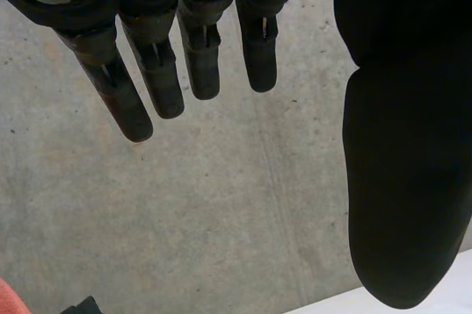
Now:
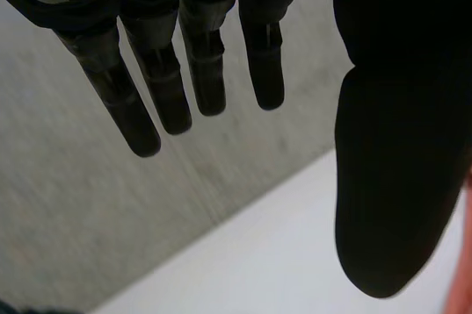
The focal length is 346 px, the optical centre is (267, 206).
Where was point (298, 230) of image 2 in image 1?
out of view
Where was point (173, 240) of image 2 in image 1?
[259, 307]
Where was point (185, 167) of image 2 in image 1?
[289, 244]
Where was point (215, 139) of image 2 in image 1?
[323, 225]
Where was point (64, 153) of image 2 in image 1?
[196, 210]
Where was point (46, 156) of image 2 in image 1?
[183, 209]
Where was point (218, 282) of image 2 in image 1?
out of view
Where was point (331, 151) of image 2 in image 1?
hidden
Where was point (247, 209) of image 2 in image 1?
[335, 297]
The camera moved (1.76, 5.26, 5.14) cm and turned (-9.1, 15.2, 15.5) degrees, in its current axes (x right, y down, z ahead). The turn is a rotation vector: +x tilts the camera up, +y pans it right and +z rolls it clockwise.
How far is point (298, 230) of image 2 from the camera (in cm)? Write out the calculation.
Same point in image 1: out of view, so can't triangulate
Estimated depth ~ 52.1 cm
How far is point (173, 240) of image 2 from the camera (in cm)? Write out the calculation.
Same point in image 1: (259, 307)
Lens distortion: small
With the camera's turn undone = (259, 307) rotated by (9.1, -15.2, -15.5) degrees = (188, 263)
Parallax in y = 263 - 240 = 23 px
Pixels from centre = 263 - 206 = 57 px
Depth = (focal length * move down - pixels from centre * move ahead) / parallax = (346 * 5.26 - 57 * 5.14) / 23 = (1819.96 - 292.98) / 23 = 1526.98 / 23 = 66.4 cm
